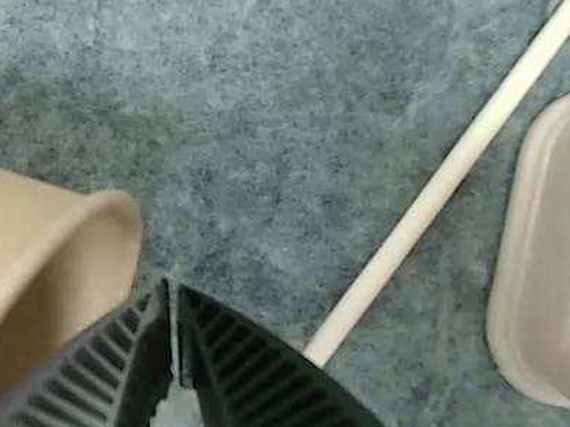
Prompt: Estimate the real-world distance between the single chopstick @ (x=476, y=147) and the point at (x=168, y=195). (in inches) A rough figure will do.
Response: Approx. 3 inches

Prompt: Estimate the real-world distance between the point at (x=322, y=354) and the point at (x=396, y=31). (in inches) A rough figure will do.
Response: Approx. 3 inches

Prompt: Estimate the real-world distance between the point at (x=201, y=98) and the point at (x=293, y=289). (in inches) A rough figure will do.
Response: Approx. 2 inches

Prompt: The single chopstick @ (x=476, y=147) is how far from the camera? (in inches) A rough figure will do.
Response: Approx. 6 inches

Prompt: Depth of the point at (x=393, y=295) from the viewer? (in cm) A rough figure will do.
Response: Approx. 16 centimetres

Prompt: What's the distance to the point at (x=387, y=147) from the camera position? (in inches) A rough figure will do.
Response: Approx. 6 inches

